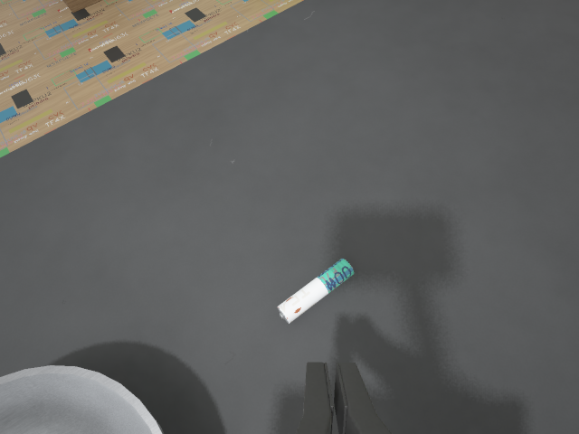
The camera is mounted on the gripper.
| nearer the camera, pixel x=45, y=208 or the battery seen at x=315, y=290 | The battery seen at x=315, y=290. |
| pixel x=46, y=273 depth from viewpoint | 21.7 centimetres. |
| pixel x=107, y=393 distance from lens | 15.7 centimetres. |
| pixel x=293, y=44 vs pixel x=184, y=339 closest | Pixel x=184, y=339. |
| pixel x=18, y=33 depth (from camera) | 145.0 centimetres. |
| pixel x=107, y=223 camera depth | 23.2 centimetres. |
| range pixel x=184, y=339 to the battery seen at x=315, y=290 | 7.3 centimetres. |
